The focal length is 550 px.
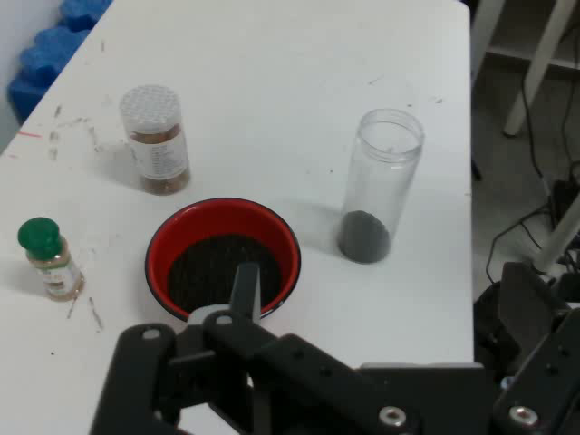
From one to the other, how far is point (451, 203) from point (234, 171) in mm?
277

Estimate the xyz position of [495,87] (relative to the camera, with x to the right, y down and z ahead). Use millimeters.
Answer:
(624, -395, 1689)

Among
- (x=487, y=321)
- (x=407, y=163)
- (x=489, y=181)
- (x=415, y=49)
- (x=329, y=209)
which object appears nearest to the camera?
(x=407, y=163)

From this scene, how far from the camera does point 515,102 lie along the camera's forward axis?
1.489 m

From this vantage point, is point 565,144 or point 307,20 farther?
point 565,144

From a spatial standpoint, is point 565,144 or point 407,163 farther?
point 565,144

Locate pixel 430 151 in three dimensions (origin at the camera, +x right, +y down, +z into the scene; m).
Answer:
(0.187, -0.087, 0.739)

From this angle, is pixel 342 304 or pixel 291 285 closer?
pixel 291 285

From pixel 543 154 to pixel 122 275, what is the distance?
1.279 meters

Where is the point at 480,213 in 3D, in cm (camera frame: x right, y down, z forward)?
(48.0, -0.8, 139.5)

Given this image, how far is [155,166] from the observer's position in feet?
2.070

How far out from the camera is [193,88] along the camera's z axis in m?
0.799

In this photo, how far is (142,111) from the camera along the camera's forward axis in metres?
0.591

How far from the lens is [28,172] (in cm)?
68.5

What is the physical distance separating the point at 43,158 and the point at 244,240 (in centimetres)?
29.7

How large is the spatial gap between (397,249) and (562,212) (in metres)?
0.903

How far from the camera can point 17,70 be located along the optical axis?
0.933m

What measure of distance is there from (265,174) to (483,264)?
792 millimetres

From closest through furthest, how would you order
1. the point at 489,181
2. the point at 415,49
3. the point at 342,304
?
the point at 342,304 < the point at 415,49 < the point at 489,181

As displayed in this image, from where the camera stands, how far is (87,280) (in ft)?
1.951

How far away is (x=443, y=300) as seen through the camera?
1.972 feet

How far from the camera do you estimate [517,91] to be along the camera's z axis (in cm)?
167.9

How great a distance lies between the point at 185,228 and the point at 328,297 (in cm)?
17.3
